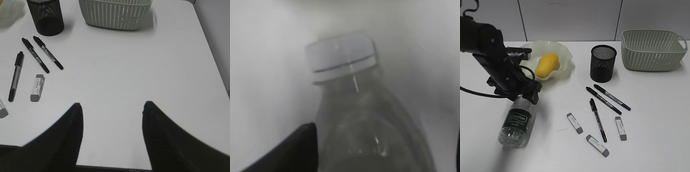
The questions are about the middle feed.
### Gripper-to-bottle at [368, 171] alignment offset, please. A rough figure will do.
That's 1 cm left and 3 cm down.

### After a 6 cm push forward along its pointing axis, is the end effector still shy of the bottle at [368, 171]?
no

